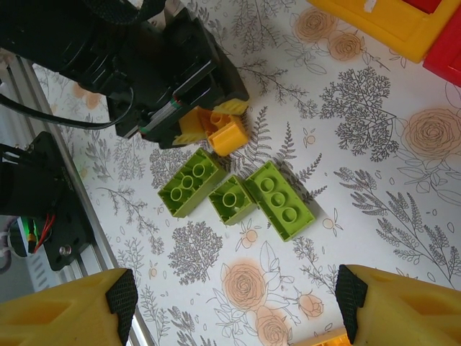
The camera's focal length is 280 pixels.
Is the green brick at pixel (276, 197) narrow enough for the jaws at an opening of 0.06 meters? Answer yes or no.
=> yes
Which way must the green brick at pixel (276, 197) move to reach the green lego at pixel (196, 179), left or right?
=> left
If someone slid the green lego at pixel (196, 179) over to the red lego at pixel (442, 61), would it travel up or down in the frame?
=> up
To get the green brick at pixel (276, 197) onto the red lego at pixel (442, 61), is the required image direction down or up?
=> up
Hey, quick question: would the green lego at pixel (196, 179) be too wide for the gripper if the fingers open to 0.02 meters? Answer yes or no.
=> yes
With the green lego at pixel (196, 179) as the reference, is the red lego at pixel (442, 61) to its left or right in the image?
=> right
